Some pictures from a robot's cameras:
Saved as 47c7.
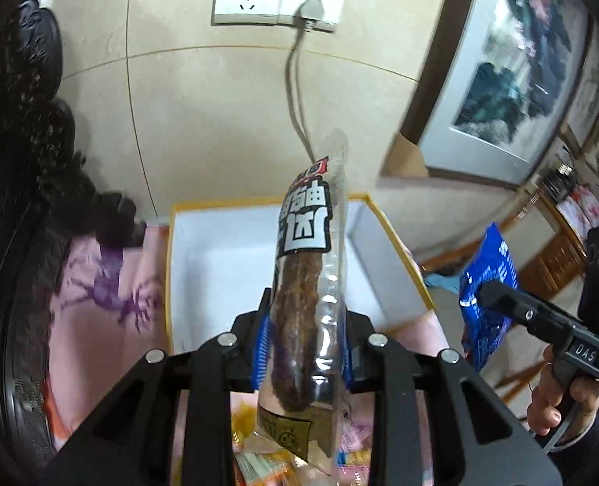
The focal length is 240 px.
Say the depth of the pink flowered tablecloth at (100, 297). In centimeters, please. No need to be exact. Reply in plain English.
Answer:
In camera coordinates, the pink flowered tablecloth at (100, 297) has a depth of 31 cm.
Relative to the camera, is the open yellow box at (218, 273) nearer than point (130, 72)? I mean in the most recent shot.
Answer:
No
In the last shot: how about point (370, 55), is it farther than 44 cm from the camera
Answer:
No
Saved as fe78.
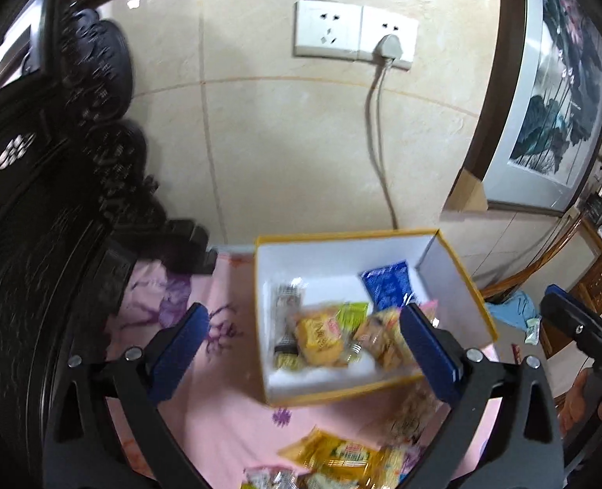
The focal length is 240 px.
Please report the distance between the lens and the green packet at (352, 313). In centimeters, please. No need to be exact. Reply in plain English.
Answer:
The picture puts the green packet at (352, 313) at a depth of 38 cm.
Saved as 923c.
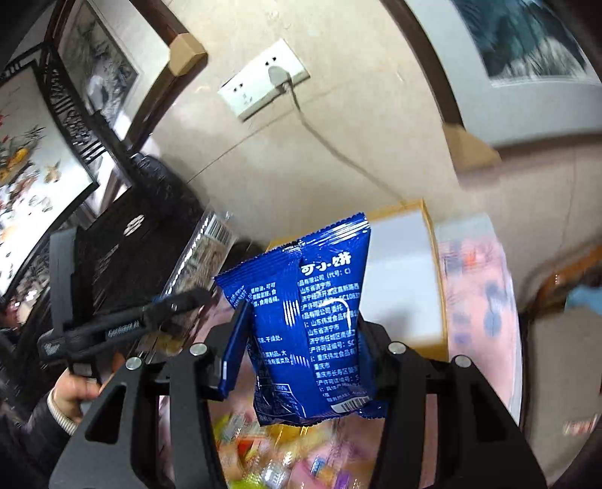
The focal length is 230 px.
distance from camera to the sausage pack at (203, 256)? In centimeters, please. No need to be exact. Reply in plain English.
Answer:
The camera sees the sausage pack at (203, 256) at a depth of 21 cm.
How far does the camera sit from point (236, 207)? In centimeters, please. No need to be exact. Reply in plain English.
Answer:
Point (236, 207) appears at a camera distance of 62 cm.
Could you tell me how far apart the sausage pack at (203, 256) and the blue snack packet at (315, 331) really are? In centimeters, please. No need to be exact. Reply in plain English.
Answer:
As the crow flies, the sausage pack at (203, 256) to the blue snack packet at (315, 331) is 15 cm.
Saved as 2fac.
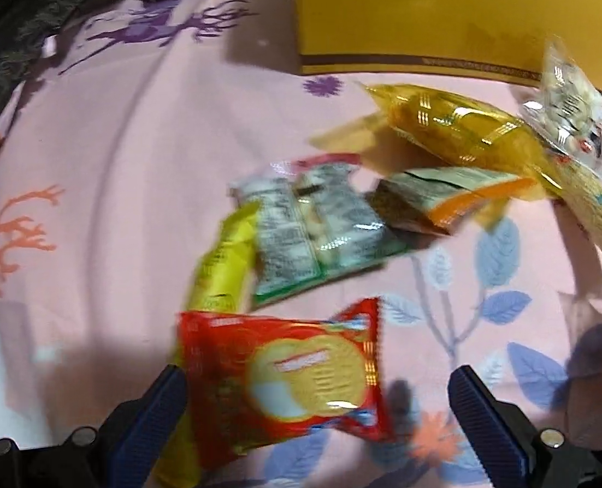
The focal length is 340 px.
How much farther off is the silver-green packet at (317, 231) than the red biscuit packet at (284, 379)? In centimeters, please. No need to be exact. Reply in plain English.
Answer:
The distance from the camera to the silver-green packet at (317, 231) exceeds that to the red biscuit packet at (284, 379) by 4 cm.
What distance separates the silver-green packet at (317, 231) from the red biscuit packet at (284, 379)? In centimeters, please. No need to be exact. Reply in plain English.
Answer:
The distance from the silver-green packet at (317, 231) to the red biscuit packet at (284, 379) is 7 cm.
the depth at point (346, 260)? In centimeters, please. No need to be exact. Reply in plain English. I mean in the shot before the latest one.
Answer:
Relative to the camera, point (346, 260) sits at a depth of 10 cm.
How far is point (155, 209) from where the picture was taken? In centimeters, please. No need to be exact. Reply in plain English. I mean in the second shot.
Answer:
Relative to the camera, point (155, 209) sits at a depth of 32 cm.
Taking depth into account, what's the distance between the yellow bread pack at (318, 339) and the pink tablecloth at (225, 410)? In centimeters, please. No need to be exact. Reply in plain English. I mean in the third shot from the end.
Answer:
Straight-line distance, the yellow bread pack at (318, 339) to the pink tablecloth at (225, 410): 18 cm.
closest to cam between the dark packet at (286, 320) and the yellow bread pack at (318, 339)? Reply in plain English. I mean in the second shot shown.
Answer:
From the camera's viewpoint, the closer of the dark packet at (286, 320) and the yellow bread pack at (318, 339) is the yellow bread pack.
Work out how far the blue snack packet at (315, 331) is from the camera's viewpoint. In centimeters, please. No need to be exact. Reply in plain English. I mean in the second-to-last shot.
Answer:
Measured from the camera, the blue snack packet at (315, 331) is 10 cm away.
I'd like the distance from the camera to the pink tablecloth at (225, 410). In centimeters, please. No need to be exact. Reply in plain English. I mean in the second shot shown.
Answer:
The camera is separated from the pink tablecloth at (225, 410) by 27 cm.
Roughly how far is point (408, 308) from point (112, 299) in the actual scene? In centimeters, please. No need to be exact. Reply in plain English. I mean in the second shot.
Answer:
Point (408, 308) and point (112, 299) sit about 42 cm from each other.
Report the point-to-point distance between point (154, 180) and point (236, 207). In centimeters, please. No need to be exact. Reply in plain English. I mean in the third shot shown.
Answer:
The distance from point (154, 180) to point (236, 207) is 25 cm.
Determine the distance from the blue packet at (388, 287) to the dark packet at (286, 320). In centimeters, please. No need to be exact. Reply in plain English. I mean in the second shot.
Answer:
The distance separating the blue packet at (388, 287) and the dark packet at (286, 320) is roughly 19 cm.
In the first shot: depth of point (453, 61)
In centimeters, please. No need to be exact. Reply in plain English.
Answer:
Point (453, 61) is at a depth of 25 cm.
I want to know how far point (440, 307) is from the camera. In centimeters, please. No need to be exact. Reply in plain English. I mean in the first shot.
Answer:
From the lens, point (440, 307) is about 72 cm away.
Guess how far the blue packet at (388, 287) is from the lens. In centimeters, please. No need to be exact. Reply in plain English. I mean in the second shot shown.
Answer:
The camera sees the blue packet at (388, 287) at a depth of 40 cm.
